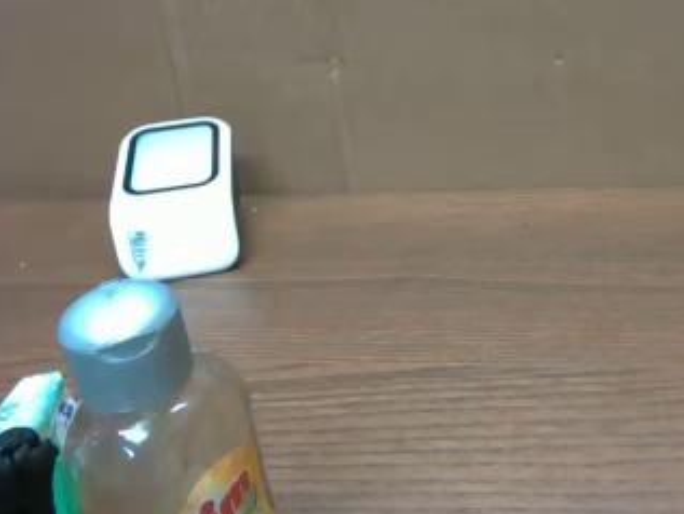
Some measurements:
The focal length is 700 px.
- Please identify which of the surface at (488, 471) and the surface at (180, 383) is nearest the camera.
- the surface at (180, 383)
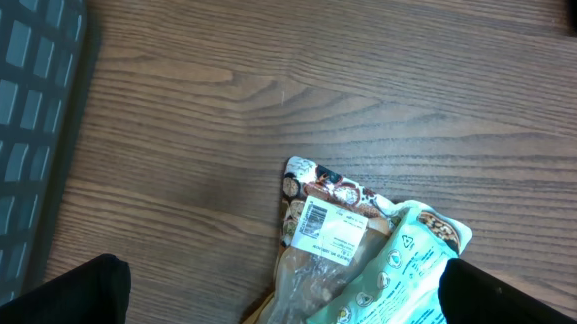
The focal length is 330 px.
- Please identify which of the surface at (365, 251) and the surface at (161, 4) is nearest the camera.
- the surface at (365, 251)
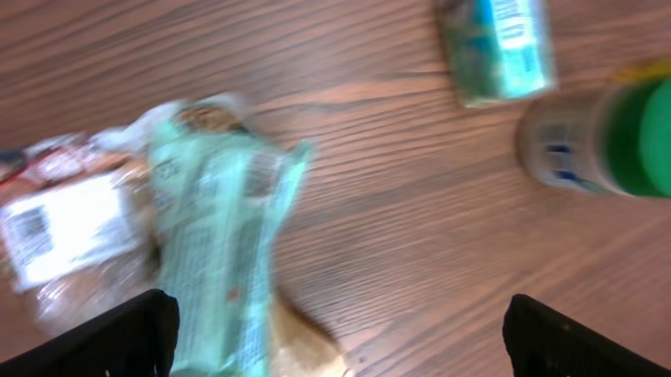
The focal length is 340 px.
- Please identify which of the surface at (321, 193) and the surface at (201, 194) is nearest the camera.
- the surface at (201, 194)
